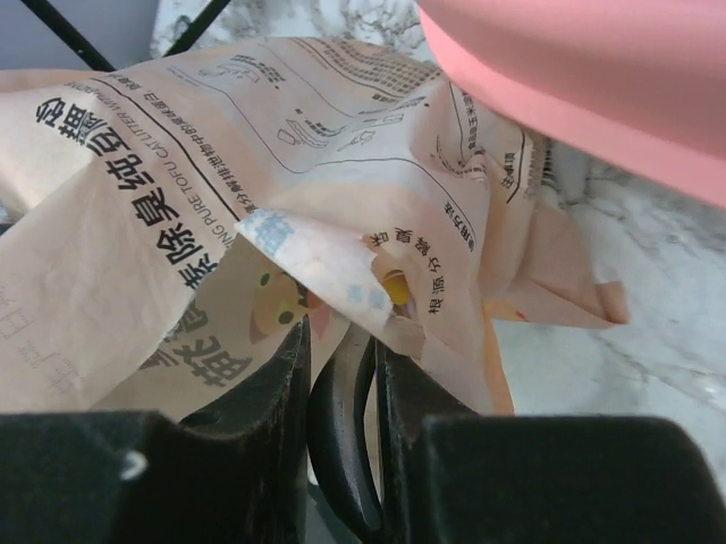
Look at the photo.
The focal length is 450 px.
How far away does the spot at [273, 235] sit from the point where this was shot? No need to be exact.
About 12 centimeters
